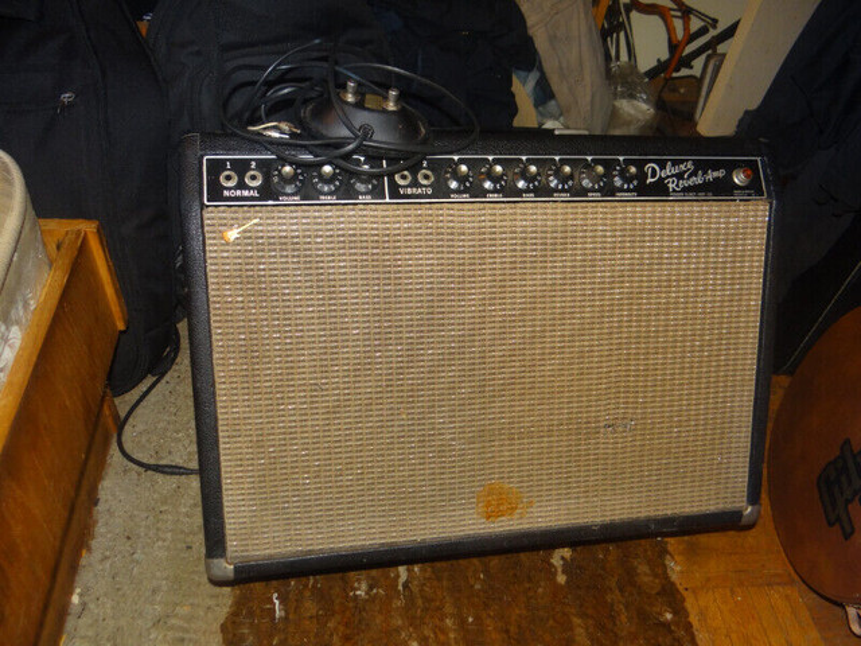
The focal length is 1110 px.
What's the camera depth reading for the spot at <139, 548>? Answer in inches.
52.7
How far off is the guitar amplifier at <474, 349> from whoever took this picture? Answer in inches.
45.3
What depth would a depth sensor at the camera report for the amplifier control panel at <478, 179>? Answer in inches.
44.2
